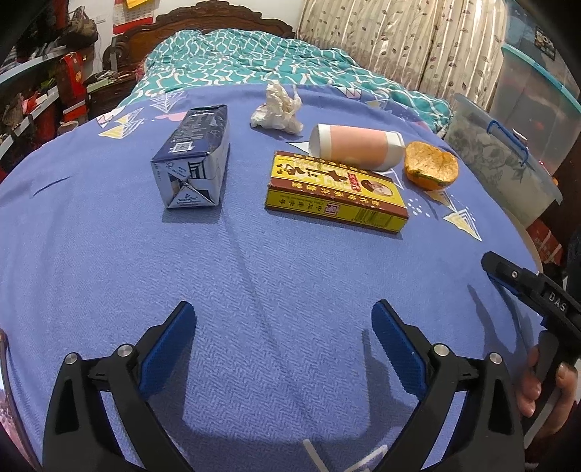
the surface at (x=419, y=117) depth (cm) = 48.0
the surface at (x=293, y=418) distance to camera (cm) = 9.2
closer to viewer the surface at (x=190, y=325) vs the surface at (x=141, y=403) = surface at (x=141, y=403)
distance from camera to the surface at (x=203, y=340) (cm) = 11.1
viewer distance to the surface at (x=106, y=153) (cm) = 21.4
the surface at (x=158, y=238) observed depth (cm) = 14.6
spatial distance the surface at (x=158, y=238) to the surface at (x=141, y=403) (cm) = 12.8
